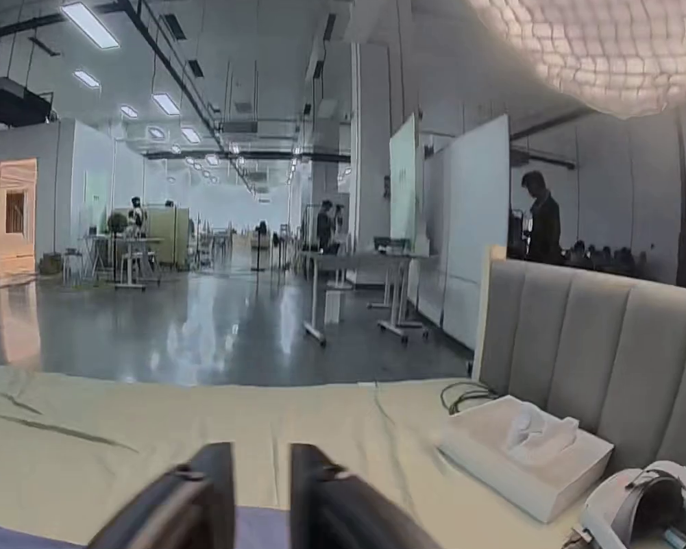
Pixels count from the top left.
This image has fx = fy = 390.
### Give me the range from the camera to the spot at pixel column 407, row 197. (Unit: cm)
Roughly 419.6 cm.

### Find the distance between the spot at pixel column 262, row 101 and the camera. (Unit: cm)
749.5 cm.

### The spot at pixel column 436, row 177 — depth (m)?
Close to 4.020 m.

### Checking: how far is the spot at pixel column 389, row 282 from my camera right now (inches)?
It's roughly 201.9 in from the lens.

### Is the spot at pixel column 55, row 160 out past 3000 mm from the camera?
yes

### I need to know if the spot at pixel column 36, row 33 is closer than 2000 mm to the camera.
no

